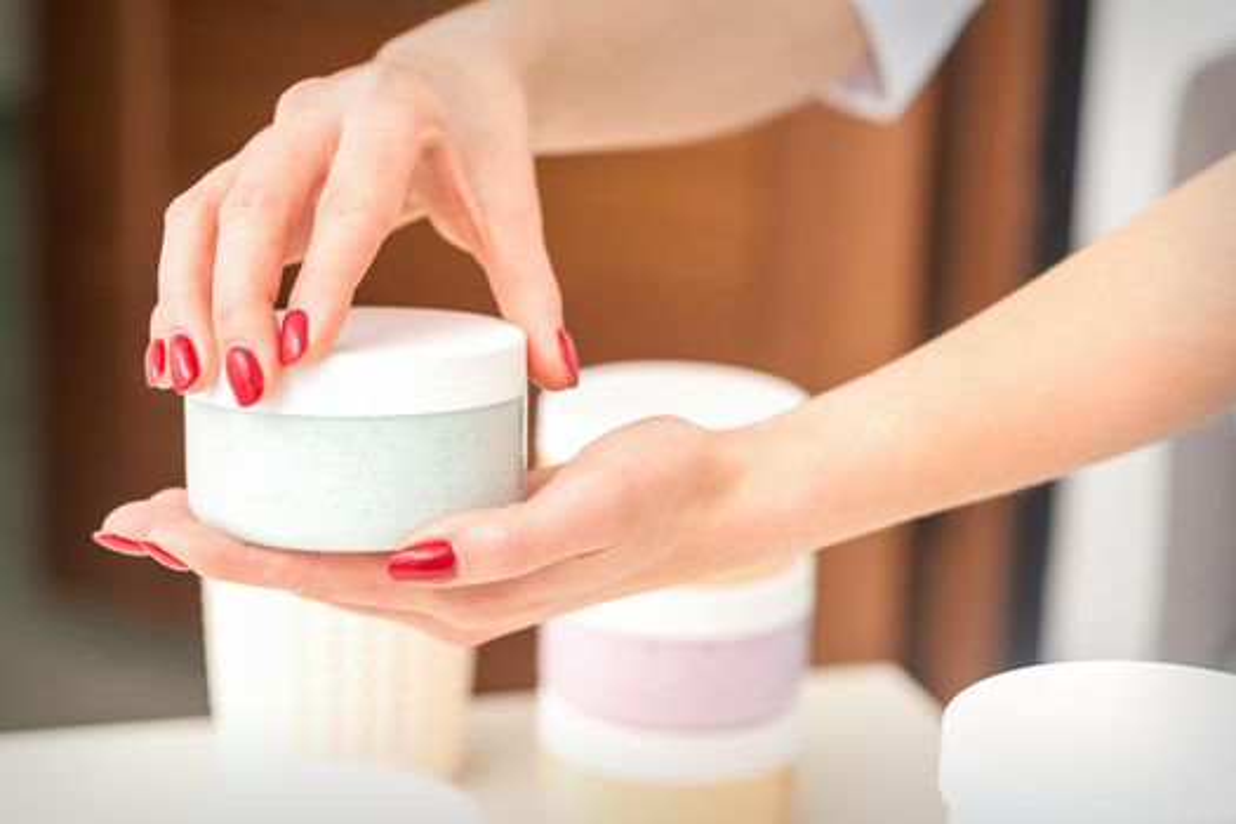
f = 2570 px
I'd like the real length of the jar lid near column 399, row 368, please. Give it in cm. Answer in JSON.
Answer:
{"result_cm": 9.3}
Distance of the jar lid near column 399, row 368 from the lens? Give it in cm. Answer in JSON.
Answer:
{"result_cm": 69.1}
